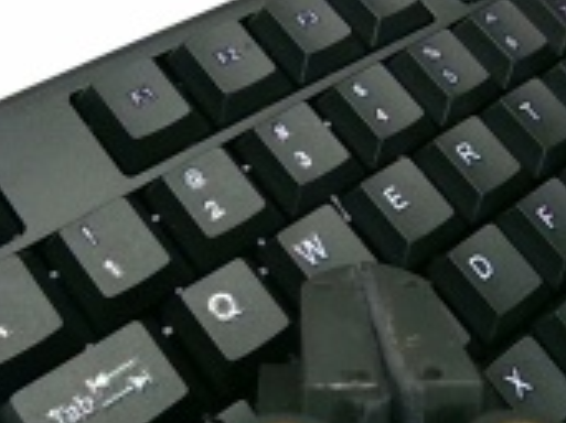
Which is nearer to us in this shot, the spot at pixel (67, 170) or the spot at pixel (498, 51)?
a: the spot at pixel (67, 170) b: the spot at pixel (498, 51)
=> a
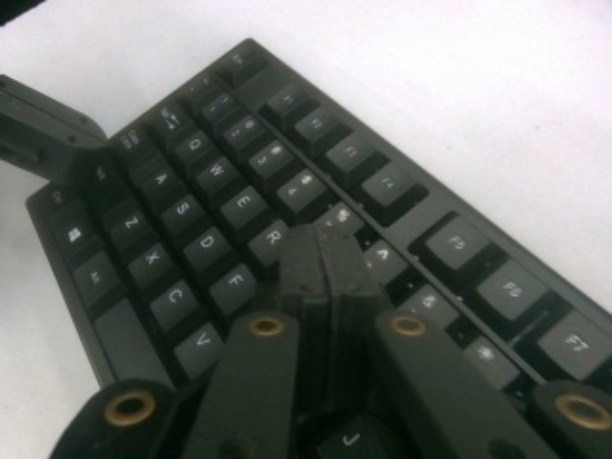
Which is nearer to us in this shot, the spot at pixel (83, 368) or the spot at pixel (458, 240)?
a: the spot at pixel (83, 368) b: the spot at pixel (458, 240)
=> b
